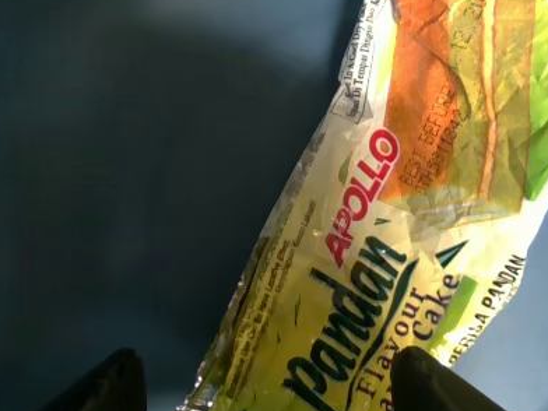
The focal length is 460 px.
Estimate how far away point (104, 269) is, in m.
0.110
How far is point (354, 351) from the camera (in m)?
0.093
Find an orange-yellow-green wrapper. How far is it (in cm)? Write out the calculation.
Pixel: (492, 39)
Edges: (308, 143), (526, 252)
Size in the image = √((526 - 308)² + (252 - 143)²) = 244 px
Actual size ≈ 4.9 cm
Distance = focal length × actual size / size in the image = 460 × 4.9 / 244 = 9.2 cm
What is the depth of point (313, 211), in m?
0.096
